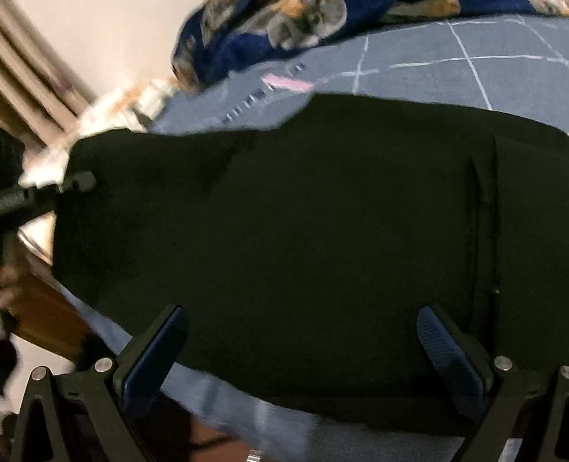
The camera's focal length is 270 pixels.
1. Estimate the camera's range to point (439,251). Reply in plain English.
Roughly 4.6 inches from the viewpoint.
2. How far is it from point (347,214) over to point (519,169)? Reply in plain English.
4.2 inches or so.
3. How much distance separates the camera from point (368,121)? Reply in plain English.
About 7.2 inches from the camera.
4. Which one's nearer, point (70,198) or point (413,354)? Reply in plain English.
Point (413,354), I think.
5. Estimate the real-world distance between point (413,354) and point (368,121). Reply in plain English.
~6.2 inches
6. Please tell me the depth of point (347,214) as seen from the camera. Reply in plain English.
About 6.0 inches from the camera.
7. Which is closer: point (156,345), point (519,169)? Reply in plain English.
Point (156,345) is closest.
